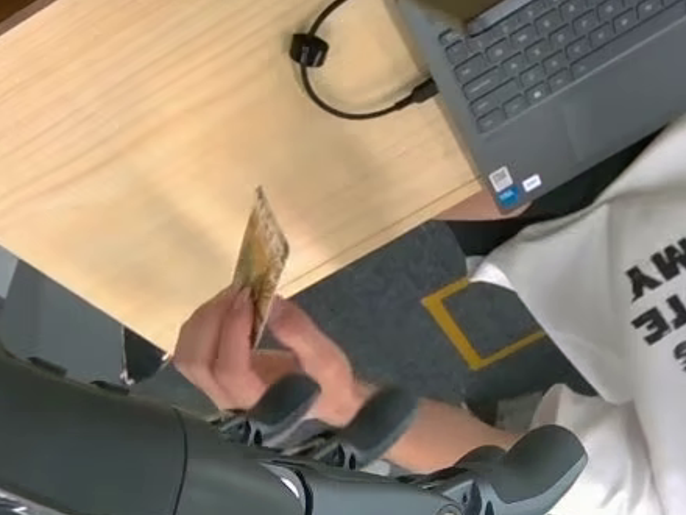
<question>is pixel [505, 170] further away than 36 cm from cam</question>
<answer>yes</answer>
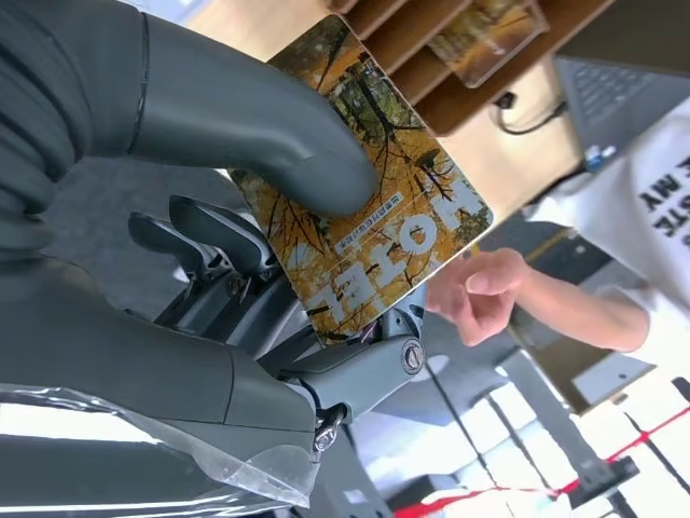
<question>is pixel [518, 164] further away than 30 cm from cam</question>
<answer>yes</answer>
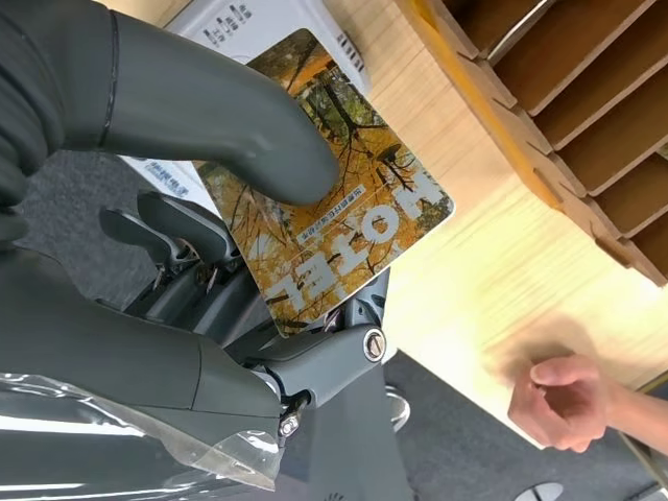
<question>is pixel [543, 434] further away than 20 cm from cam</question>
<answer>yes</answer>
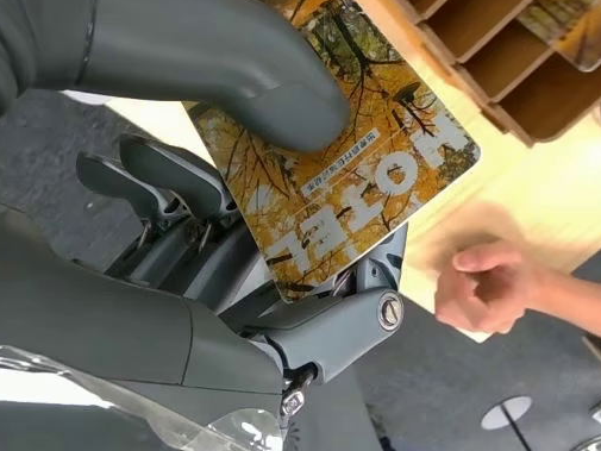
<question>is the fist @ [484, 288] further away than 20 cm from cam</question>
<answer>yes</answer>
